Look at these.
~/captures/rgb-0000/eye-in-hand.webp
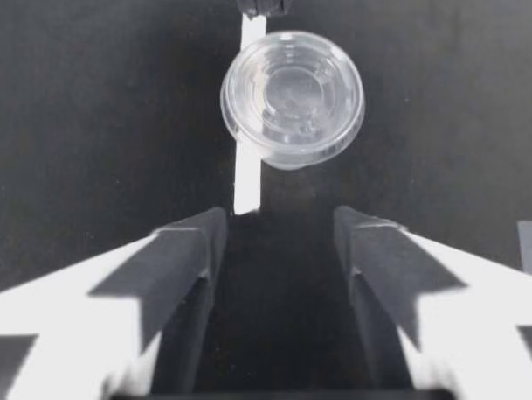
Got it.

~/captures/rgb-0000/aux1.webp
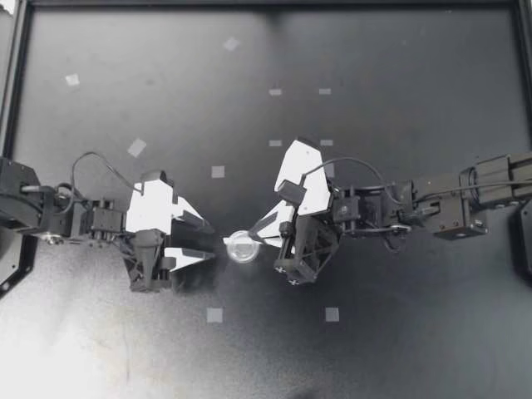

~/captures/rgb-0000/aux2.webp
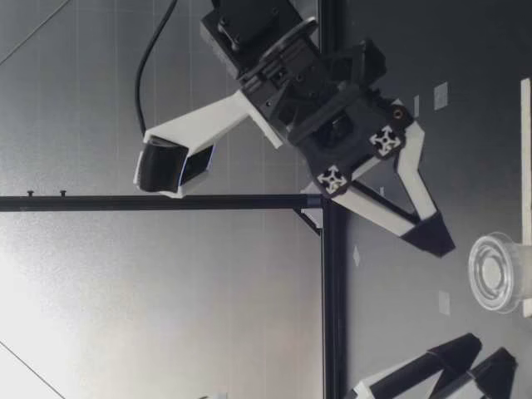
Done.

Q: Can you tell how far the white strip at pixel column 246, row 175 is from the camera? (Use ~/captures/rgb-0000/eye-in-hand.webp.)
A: Seen from the camera, the white strip at pixel column 246, row 175 lies at a depth of 197 mm.
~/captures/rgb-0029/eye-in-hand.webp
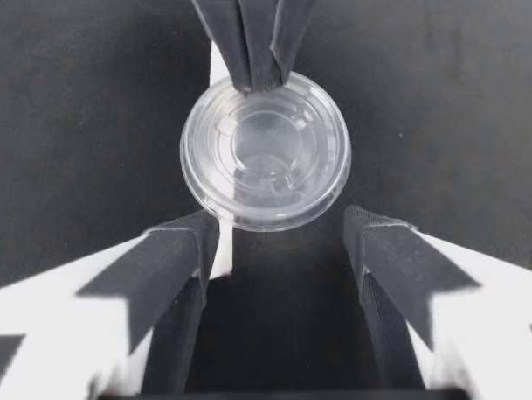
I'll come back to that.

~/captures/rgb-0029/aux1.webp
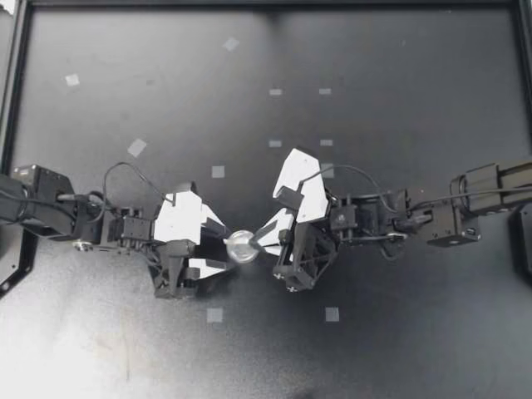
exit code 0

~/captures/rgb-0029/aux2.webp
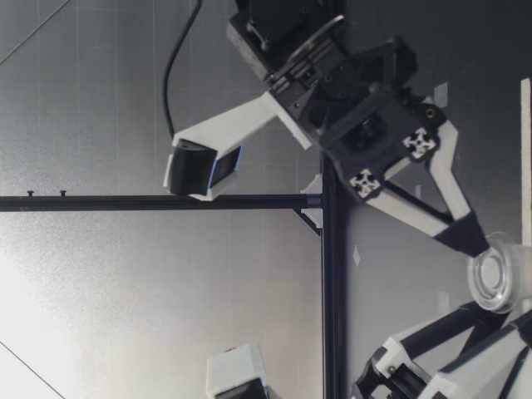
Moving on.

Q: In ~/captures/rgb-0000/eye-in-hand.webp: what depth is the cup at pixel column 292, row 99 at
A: Measured from the camera, the cup at pixel column 292, row 99 is 180 mm away.
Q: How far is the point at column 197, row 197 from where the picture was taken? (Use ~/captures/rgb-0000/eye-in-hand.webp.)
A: Seen from the camera, the point at column 197, row 197 lies at a depth of 194 mm.
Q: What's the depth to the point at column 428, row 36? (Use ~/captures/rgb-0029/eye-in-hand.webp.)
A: From where the picture was taken, the point at column 428, row 36 is about 192 mm away.
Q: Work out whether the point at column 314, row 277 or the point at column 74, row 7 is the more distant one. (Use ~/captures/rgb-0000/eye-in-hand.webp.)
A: Between the point at column 314, row 277 and the point at column 74, row 7, the object deeper in the scene is the point at column 74, row 7.
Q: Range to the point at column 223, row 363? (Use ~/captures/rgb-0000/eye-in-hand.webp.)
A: The z-distance from the camera to the point at column 223, row 363 is 178 mm.
